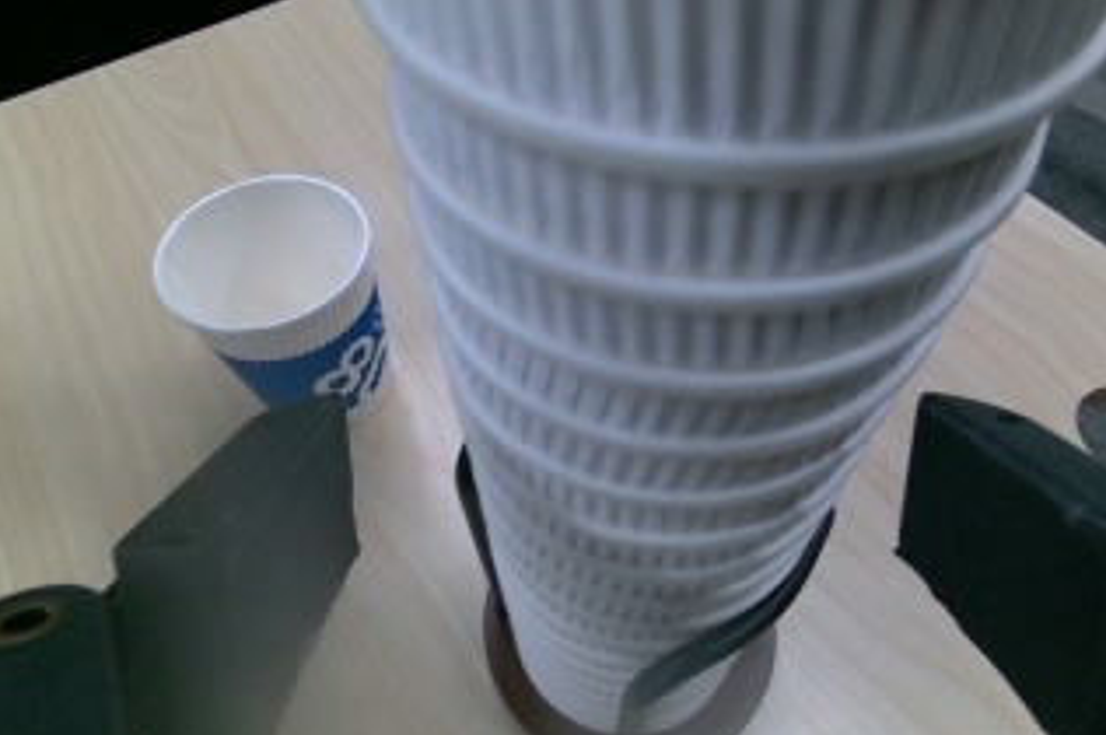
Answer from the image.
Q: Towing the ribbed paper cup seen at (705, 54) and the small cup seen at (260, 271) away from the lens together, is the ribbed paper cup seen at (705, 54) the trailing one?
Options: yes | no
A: yes
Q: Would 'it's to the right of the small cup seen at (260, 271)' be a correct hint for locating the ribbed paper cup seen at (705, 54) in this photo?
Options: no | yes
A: yes
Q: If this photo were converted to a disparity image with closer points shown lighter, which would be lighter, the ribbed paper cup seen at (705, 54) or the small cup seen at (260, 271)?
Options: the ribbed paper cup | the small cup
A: the ribbed paper cup
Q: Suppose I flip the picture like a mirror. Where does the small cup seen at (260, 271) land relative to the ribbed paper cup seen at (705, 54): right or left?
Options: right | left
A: right
